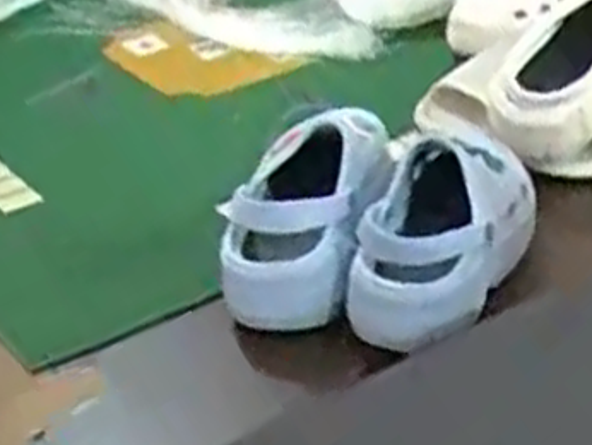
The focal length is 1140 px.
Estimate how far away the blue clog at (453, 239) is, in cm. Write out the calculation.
Edge pixels: (415, 130), (415, 351)
True span ≈ 17.4 cm
Apparent span = 351 - 130 = 221 px
Depth = focal length * true span / apparent span = 1140 * 17.4 / 221 = 89.8 cm
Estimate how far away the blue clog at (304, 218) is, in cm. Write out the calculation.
Edge pixels: (331, 108), (254, 330)
True span ≈ 19.5 cm
Apparent span = sqrt((331 - 254)^2 + (330 - 108)^2) = 235 px
Depth = focal length * true span / apparent span = 1140 * 19.5 / 235 = 94.6 cm
